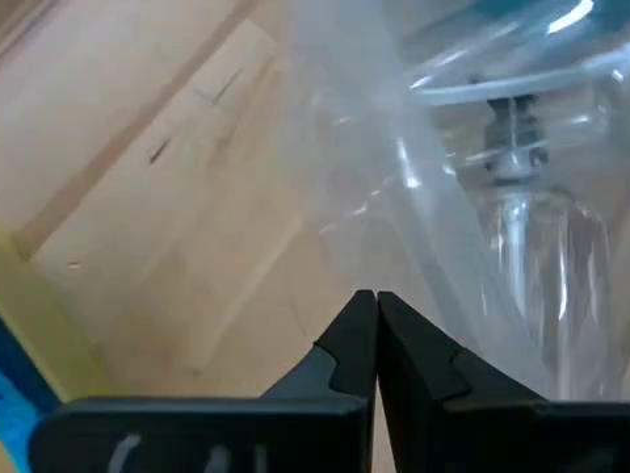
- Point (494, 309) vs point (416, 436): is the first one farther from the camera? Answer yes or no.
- yes
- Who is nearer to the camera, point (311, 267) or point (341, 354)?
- point (341, 354)
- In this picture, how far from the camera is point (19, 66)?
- 20.0cm
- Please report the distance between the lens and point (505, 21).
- 25.7cm
